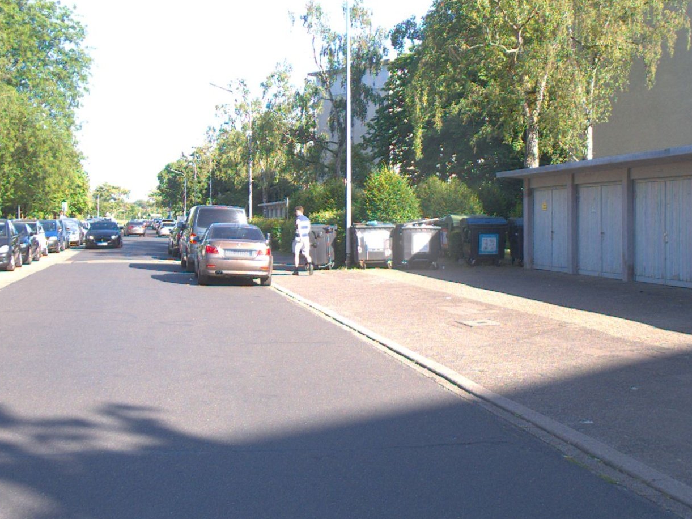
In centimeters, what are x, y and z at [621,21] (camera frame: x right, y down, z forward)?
(934, -769, 3119)

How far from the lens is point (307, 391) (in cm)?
865

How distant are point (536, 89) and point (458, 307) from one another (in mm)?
17924

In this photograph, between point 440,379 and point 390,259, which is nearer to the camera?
point 440,379

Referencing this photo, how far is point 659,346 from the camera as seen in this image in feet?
36.6

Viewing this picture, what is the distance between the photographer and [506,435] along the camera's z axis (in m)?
7.04

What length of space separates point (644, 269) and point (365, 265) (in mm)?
9097

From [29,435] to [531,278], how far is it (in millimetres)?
18070

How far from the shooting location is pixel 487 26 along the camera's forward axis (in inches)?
1113

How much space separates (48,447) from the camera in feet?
20.7

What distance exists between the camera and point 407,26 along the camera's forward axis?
30164 millimetres

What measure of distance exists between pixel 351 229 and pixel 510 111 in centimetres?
991

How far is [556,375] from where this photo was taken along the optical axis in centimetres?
952

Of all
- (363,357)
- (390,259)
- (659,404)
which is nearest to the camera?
(659,404)

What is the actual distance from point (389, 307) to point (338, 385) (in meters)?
7.90

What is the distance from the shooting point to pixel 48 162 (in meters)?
78.2

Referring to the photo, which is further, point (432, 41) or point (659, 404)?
point (432, 41)

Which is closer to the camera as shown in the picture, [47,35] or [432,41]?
[432,41]

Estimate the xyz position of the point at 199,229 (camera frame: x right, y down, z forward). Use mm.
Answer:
(-4332, -834, 26903)

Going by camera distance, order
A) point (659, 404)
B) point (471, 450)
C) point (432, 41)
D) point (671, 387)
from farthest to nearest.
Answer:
point (432, 41) → point (671, 387) → point (659, 404) → point (471, 450)

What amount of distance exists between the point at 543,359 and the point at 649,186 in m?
11.1

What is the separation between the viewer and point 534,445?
22.4 feet

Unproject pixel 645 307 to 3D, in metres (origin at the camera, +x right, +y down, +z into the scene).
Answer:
(5.20, 0.79, 16.18)
